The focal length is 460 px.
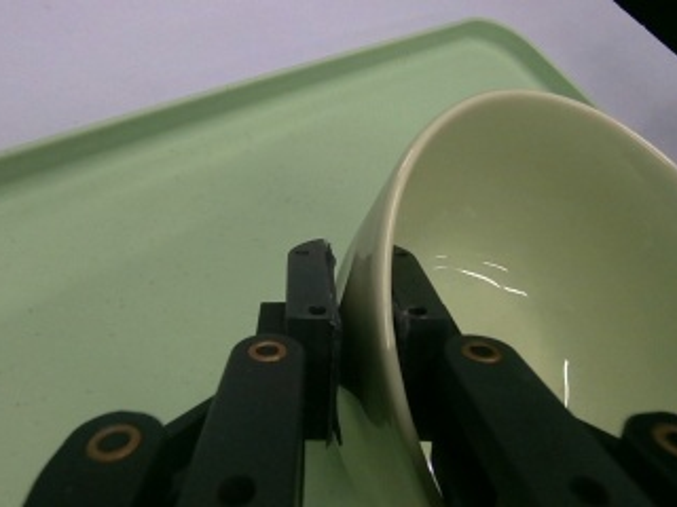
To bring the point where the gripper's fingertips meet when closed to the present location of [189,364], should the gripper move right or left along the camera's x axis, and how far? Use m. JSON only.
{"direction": "left", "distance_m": 0.045}

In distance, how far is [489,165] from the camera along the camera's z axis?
0.146 m

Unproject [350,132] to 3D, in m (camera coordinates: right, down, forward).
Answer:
(0.005, -0.055, 0.208)

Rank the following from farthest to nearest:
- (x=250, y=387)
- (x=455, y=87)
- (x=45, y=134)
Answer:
(x=455, y=87) → (x=45, y=134) → (x=250, y=387)

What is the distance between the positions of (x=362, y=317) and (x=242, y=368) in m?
0.024

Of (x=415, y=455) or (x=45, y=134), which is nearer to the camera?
(x=415, y=455)

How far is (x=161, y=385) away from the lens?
127mm

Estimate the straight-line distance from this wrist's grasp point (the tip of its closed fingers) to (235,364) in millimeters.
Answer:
49

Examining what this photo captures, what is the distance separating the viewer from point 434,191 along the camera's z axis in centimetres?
14.4

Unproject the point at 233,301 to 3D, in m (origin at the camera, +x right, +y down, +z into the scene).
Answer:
(-0.034, 0.016, 0.148)

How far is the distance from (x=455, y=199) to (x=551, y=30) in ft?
0.860

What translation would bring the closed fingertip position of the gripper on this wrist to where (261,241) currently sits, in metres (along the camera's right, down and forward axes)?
(-0.028, -0.012, 0.049)

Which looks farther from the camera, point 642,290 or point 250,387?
point 642,290

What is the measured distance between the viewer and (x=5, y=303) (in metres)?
0.121

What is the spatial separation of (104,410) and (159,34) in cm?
16.0

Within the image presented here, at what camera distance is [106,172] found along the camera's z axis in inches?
5.98

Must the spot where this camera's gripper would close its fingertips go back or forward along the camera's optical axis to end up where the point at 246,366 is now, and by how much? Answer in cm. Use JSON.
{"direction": "back", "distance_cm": 4.7}

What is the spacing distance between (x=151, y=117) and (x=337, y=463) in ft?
0.432

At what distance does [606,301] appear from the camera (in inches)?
6.57

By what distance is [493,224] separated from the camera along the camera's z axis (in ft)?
0.550

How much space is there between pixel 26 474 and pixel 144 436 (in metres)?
0.078

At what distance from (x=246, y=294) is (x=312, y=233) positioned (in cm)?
3.7

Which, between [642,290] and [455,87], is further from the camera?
[455,87]

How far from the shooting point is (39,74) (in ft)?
0.532

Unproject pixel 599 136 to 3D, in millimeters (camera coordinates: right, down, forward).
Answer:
(75, -34, 138)

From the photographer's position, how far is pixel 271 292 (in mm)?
155

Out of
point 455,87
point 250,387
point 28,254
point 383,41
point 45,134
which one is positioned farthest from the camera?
point 455,87
